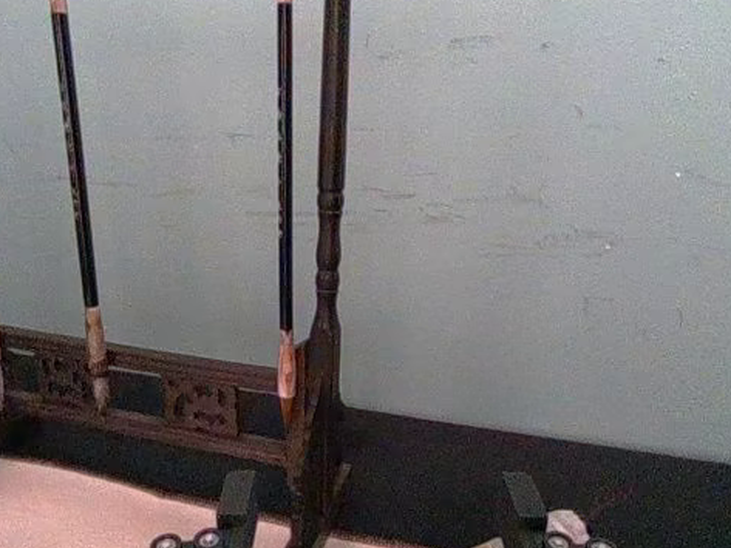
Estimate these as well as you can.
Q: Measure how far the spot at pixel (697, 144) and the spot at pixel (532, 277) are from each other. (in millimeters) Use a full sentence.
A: The distance from the spot at pixel (697, 144) to the spot at pixel (532, 277) is 135 mm.
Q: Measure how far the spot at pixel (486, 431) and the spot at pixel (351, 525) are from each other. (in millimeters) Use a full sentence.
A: The distance from the spot at pixel (486, 431) to the spot at pixel (351, 525) is 152 mm.
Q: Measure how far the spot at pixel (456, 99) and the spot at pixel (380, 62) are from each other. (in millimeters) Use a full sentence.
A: The distance from the spot at pixel (456, 99) to the spot at pixel (380, 62) is 59 mm.
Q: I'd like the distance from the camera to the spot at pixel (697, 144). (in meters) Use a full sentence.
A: The distance between the lens and the spot at pixel (697, 144) is 0.394 m.
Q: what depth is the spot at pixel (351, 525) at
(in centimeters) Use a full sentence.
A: The camera sees the spot at pixel (351, 525) at a depth of 36.7 cm.
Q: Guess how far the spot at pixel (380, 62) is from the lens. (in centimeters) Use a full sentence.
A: The spot at pixel (380, 62) lies at roughly 42.9 cm from the camera.
